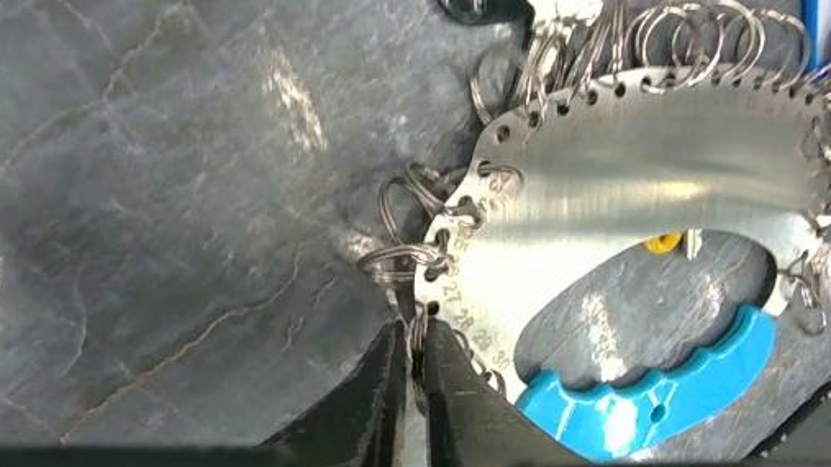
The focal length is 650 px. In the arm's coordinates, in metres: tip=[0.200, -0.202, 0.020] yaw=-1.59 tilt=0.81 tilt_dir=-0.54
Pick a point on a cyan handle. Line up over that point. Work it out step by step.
Cyan handle: pixel (605, 421)
Where the gripper would land: (413, 331)
Error right in the picture ≈ 0.071 m
Error up in the picture ≈ -0.044 m
Picture right, in the arm's axes = (cos(yaw), sin(yaw)) = (cos(-1.59), sin(-1.59)) = (-0.019, -1.000)
Picture up, in the arm's axes = (-sin(yaw), cos(yaw)) = (1.000, -0.019)
Move = error right · picture right + error up · picture up = 0.071 · (-0.019, -1.000) + (-0.044) · (1.000, -0.019) = (-0.045, -0.070) m
New position = tip + move = (0.200, -0.202) + (-0.045, -0.070) = (0.155, -0.272) m
Length of the move = √((-0.045)² + (-0.070)²) = 0.083 m
Lined up already (within 0.02 m)? 0.083 ≥ 0.02, so no
